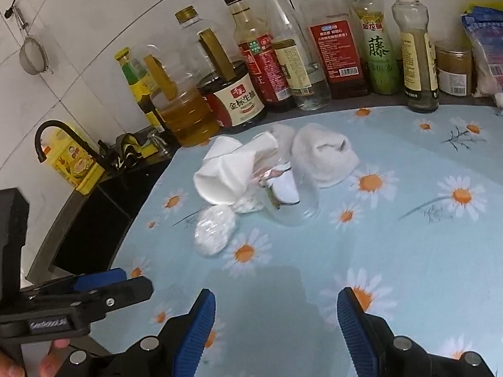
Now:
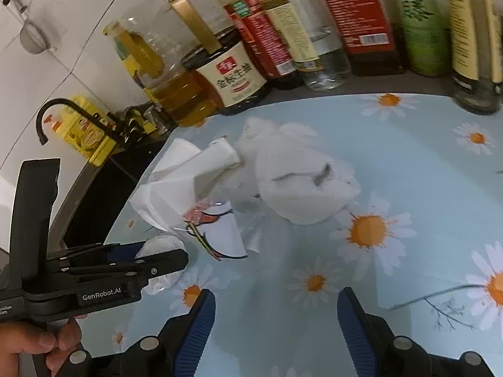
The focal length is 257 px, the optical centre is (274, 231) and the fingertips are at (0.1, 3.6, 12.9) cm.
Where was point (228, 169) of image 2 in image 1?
[268, 154]
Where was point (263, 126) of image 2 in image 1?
[284, 130]
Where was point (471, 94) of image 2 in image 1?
[418, 100]
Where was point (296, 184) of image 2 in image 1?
[328, 151]
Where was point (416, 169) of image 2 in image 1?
[390, 148]
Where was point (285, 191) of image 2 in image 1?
[322, 155]
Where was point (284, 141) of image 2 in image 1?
[314, 130]
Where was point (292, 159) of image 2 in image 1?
[324, 136]
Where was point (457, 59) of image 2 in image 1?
[407, 79]
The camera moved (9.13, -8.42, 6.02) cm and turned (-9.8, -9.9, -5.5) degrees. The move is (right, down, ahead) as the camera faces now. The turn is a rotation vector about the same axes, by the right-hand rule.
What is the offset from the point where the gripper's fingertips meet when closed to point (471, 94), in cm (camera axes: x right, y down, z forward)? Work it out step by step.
Same point in image 1: (418, 100)
Lens distortion: too large to triangulate
Depth by eye ≈ 15.3 cm
Right of the camera ≈ 17.8 cm
Down from the camera ≈ -12.4 cm
Offset = (right, down, depth) - fingertips = (17.8, -12.4, 15.3) - (0.1, 3.6, 12.9) = (17.7, -16.0, 2.4) cm
Between the fingers? no
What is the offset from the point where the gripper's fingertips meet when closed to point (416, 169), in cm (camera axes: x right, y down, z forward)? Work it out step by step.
Same point in image 1: (390, 148)
Lens distortion: too large to triangulate
Depth by eye ≈ 17.7 cm
Right of the camera ≈ 11.3 cm
Down from the camera ≈ -4.9 cm
Offset = (right, down, depth) - fingertips = (11.3, -4.9, 17.7) - (0.1, 3.6, 12.9) = (11.2, -8.5, 4.8) cm
Between the fingers? no
